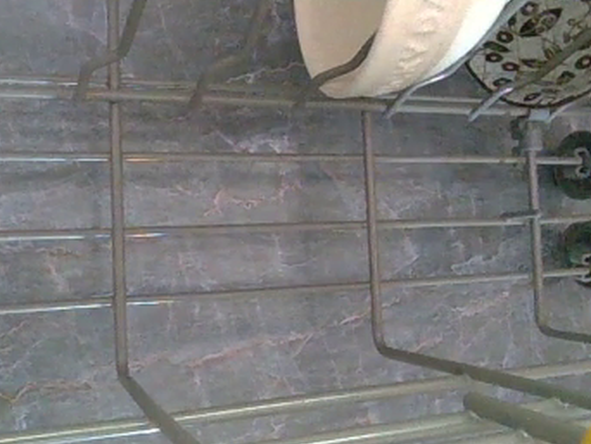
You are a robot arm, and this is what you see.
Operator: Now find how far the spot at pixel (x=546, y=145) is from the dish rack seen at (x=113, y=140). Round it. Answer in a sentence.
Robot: It comes to 22 centimeters.
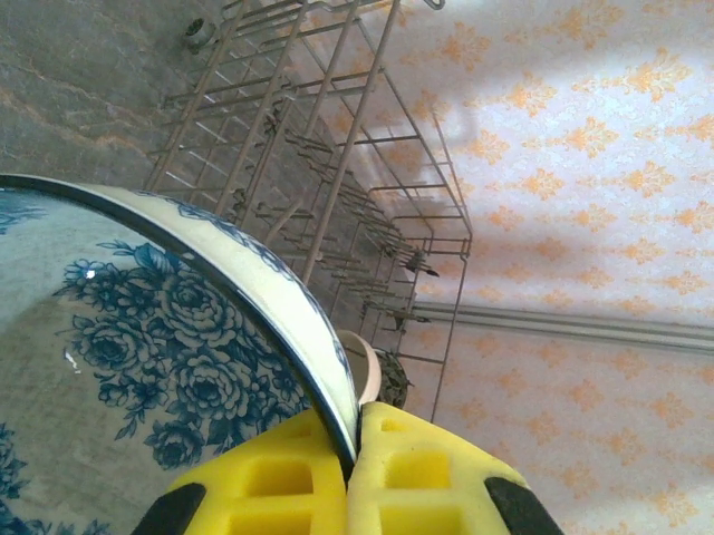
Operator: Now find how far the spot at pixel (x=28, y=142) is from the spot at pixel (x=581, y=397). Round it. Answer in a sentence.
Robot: It comes to 84 centimeters.
